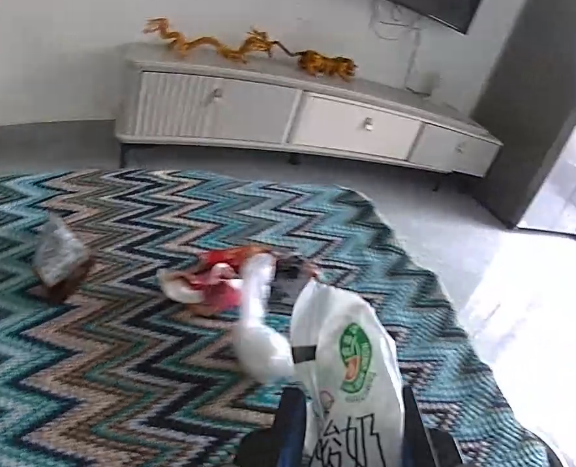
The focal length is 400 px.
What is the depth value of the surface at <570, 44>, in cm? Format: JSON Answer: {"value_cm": 150.6}
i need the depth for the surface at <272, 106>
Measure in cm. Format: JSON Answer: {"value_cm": 141.9}
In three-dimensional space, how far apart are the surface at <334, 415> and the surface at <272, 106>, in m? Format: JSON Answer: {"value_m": 1.421}
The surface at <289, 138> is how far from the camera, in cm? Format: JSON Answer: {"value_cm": 153.5}
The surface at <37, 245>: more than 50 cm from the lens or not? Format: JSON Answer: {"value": false}
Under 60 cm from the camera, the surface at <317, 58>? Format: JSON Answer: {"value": false}
